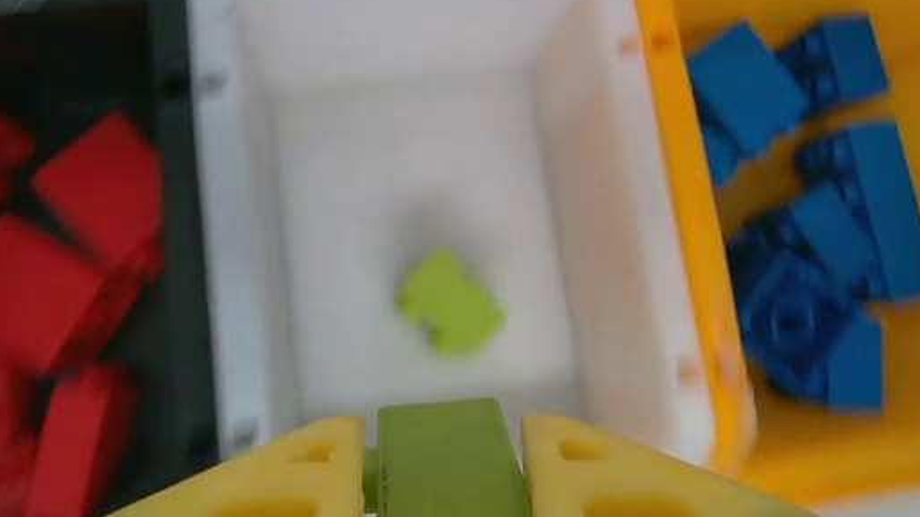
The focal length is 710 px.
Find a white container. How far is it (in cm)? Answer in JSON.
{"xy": [405, 102], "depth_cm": 26.2}
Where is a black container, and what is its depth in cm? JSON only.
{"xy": [67, 49], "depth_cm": 20.3}
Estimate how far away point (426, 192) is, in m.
0.257
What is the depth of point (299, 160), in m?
0.254
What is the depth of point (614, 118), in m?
0.194
